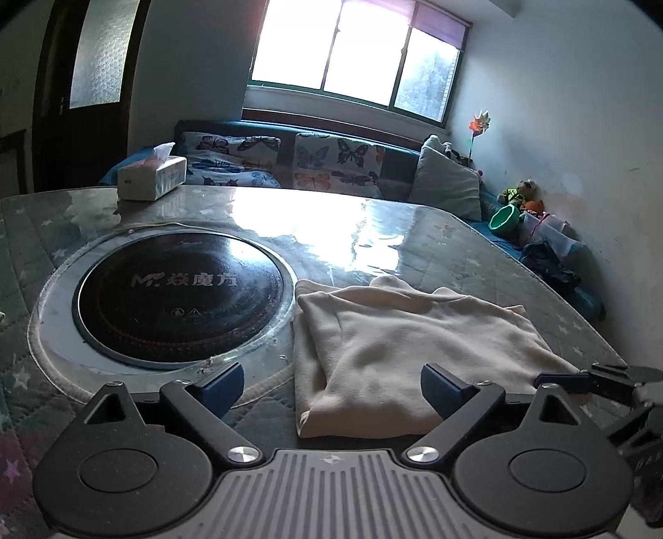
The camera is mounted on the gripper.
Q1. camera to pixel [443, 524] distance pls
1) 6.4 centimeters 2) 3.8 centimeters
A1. 2

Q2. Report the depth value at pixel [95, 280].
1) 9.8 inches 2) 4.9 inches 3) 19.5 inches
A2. 1

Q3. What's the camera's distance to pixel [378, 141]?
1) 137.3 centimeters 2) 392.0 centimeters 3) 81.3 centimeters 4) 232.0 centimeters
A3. 4

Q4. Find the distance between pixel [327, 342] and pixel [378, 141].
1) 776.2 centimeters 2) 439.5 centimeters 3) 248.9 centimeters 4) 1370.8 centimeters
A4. 3

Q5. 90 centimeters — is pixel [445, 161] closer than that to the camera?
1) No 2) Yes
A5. 1

